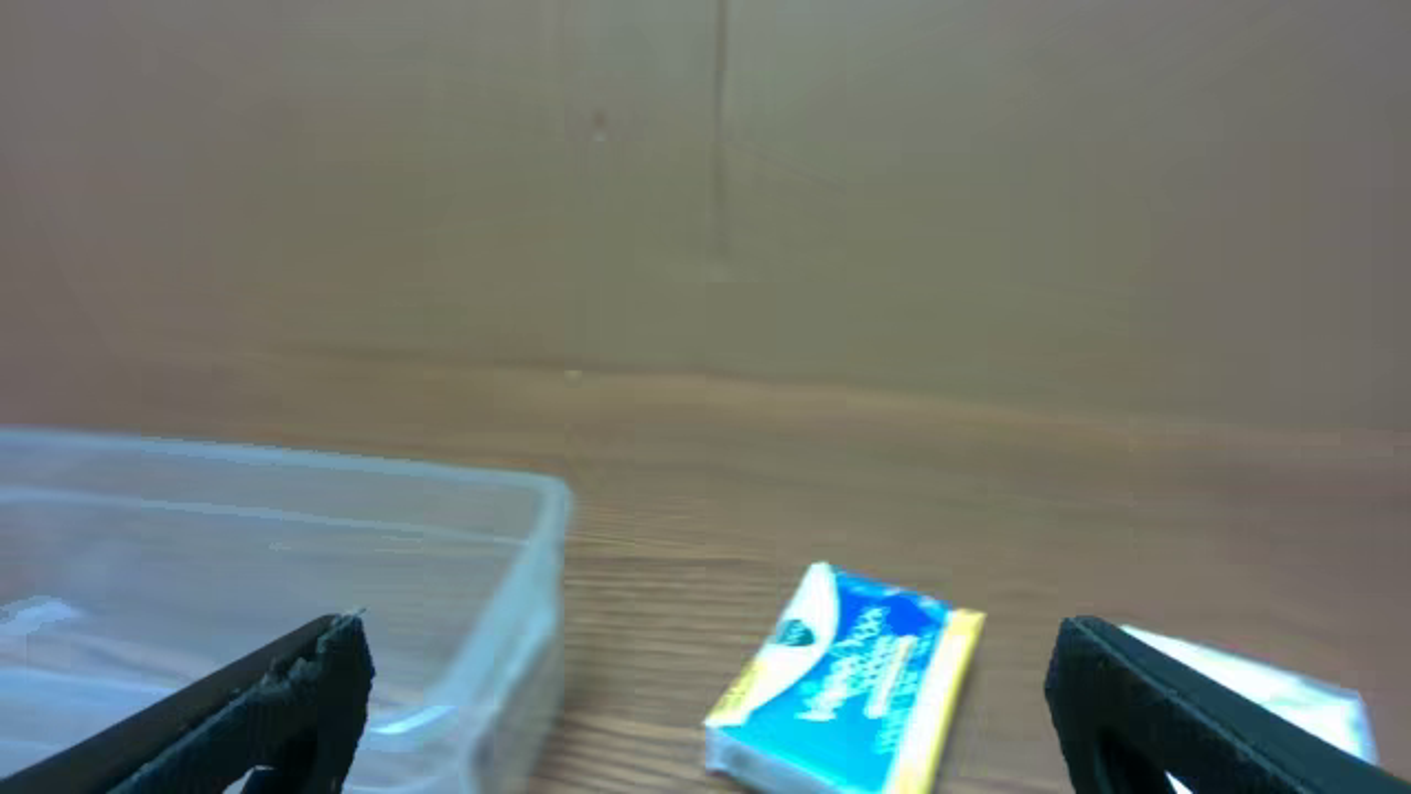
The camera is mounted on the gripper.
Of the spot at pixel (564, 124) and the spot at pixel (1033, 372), the spot at pixel (1033, 372) is lower.
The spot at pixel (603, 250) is 10.9 cm above the work surface.
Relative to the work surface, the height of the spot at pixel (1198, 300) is 9.0 cm.
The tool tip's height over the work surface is 18.8 cm.
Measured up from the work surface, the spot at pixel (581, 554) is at 0.0 cm.
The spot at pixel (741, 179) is 17.2 cm above the work surface.
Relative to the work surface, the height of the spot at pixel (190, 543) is 3.8 cm.
